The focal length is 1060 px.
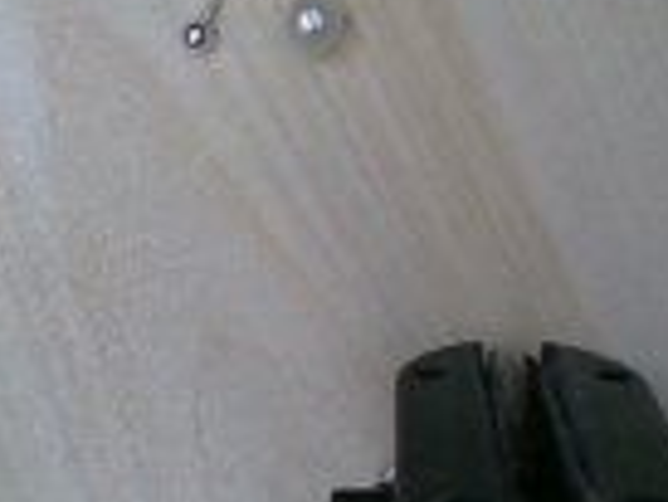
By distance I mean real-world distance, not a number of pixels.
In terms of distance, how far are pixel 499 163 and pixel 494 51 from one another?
1.1 centimetres

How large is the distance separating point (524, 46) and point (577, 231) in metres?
0.020

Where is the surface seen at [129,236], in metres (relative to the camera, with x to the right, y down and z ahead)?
(-0.021, -0.001, 0.114)

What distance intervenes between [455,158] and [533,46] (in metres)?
0.014

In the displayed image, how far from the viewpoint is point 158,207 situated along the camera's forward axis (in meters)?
0.113

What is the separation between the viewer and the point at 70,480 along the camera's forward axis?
11.5 cm

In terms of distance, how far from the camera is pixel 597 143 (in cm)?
10.9

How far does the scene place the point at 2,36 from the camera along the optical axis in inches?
4.51

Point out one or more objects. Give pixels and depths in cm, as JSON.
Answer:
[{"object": "pearl", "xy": [314, 21], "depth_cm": 10.9}]

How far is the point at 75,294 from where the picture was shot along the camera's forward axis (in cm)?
11.4

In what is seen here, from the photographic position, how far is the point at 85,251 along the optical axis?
4.49 inches

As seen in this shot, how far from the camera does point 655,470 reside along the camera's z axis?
0.071m

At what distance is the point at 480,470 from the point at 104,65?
0.063 m

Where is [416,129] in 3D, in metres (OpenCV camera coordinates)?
(0.009, -0.012, 0.110)

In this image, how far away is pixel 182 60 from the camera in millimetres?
113
